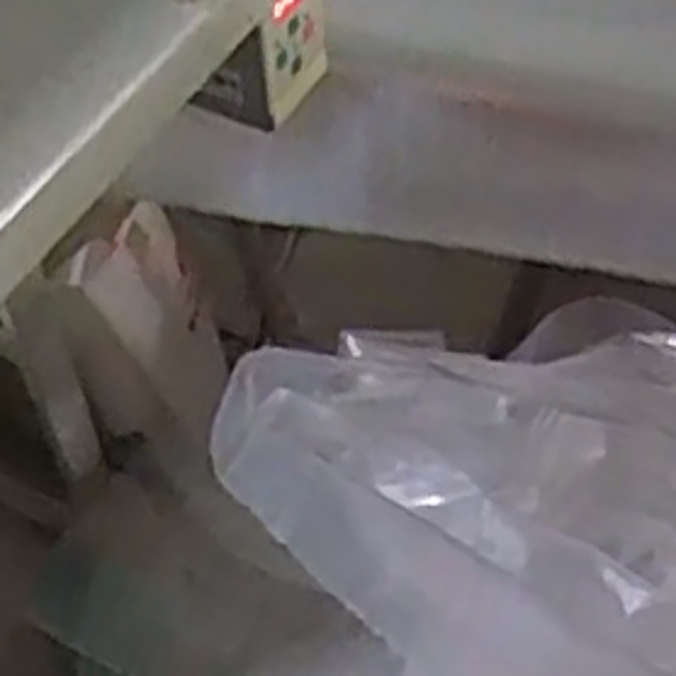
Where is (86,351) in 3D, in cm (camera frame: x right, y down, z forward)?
(-18.3, 0.9, 104.6)

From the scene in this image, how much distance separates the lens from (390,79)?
82.6cm

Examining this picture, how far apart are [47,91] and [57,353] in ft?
1.82

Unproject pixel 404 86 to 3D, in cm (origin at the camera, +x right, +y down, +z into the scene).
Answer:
(3.9, -14.7, 82.5)

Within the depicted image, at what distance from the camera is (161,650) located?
1000mm

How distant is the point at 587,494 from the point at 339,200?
279 mm

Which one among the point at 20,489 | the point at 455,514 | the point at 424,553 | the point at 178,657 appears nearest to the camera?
the point at 424,553

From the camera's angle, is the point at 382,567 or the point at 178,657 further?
the point at 178,657

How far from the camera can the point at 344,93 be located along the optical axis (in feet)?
2.76

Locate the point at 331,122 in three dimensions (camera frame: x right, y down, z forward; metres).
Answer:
(-0.004, -0.129, 0.850)

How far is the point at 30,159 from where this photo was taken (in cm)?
47.5

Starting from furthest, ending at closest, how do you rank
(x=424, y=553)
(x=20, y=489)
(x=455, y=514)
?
(x=20, y=489) > (x=455, y=514) > (x=424, y=553)

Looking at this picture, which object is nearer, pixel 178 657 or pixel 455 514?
pixel 455 514

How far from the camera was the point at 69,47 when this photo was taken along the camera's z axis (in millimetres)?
498

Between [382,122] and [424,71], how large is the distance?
4.1 cm

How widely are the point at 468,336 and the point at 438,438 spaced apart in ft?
0.51

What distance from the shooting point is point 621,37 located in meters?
0.78

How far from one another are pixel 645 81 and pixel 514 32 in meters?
0.10

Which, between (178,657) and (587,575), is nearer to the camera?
(587,575)

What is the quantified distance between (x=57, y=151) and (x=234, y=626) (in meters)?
0.58

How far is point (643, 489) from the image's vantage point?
38.52 inches

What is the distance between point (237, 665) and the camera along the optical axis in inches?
38.56

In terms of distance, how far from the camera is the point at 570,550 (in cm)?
85.0
